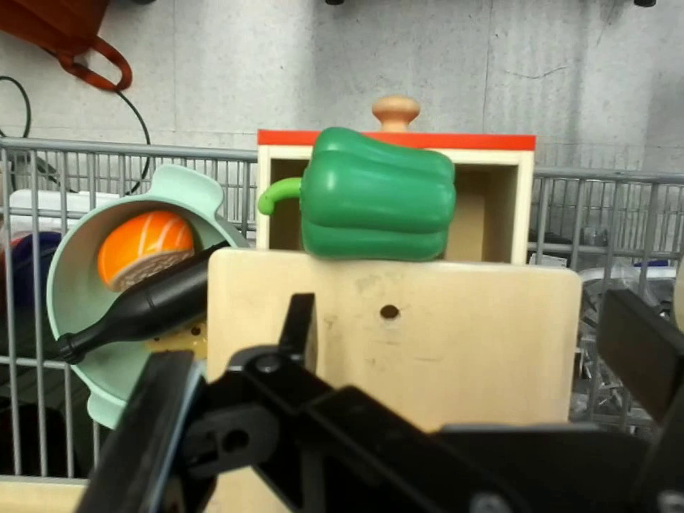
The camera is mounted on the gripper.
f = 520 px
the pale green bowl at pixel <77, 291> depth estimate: 30 centimetres.
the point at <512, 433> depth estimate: 9 centimetres.
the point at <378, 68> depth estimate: 97 centimetres.
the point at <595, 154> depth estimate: 94 centimetres.
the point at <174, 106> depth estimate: 104 centimetres.
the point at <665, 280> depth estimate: 71 centimetres.
